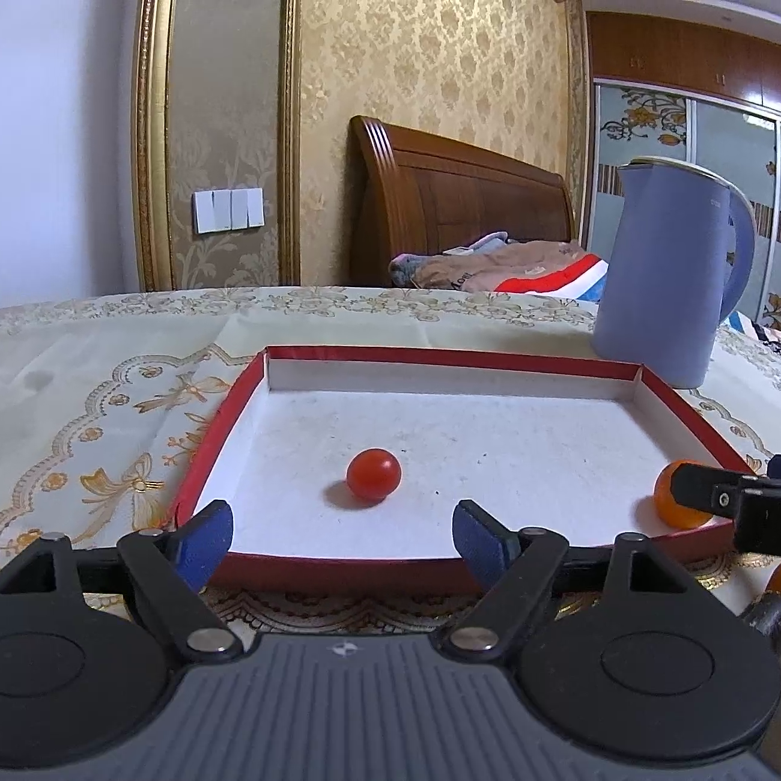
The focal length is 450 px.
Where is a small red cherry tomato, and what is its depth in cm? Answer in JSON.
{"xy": [373, 474], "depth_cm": 22.2}
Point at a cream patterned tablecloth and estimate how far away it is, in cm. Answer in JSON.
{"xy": [47, 433], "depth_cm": 27.3}
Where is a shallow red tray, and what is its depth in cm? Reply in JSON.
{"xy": [219, 435], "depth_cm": 23.4}
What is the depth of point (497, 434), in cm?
28.7
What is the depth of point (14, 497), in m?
0.212
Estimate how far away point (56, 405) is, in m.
0.308
